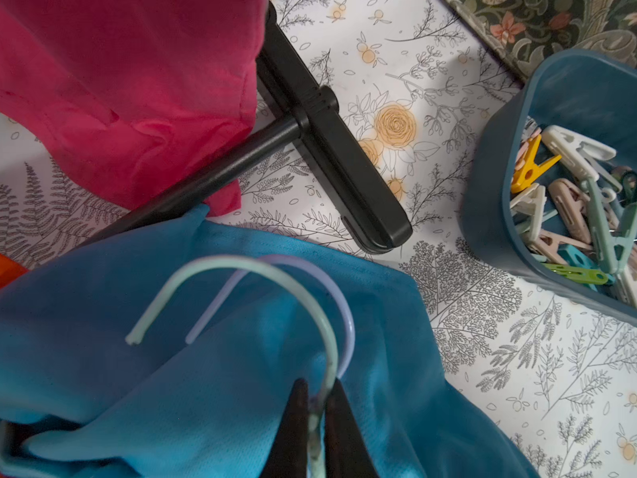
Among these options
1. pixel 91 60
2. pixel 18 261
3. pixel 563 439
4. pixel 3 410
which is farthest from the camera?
pixel 563 439

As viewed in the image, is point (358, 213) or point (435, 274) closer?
point (358, 213)

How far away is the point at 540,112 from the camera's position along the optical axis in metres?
0.243

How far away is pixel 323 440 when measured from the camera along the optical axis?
0.225 ft

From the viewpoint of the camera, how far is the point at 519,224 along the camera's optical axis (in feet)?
0.783

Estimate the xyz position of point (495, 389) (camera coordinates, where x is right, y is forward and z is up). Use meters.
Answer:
(0.150, 0.232, -0.120)

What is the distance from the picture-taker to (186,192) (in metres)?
0.185

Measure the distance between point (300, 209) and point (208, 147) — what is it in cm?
8.3

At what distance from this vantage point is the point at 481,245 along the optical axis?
0.214 metres

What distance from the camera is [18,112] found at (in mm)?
186

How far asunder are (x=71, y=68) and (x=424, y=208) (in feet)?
0.809

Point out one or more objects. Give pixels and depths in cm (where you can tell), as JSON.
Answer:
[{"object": "blue tub", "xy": [493, 206], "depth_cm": 19.0}, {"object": "blue shirt", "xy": [215, 373]}, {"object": "pale green hanger", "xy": [258, 265]}, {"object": "bench", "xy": [505, 373], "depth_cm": 23.5}]

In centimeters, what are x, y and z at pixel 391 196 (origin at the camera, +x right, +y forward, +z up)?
(5.3, 19.4, 2.9)

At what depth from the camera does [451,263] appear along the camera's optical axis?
0.238 m

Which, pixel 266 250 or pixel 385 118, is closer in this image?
pixel 266 250

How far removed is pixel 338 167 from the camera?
0.195m

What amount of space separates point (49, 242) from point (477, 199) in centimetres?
32.7

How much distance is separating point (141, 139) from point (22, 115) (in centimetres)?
7.8
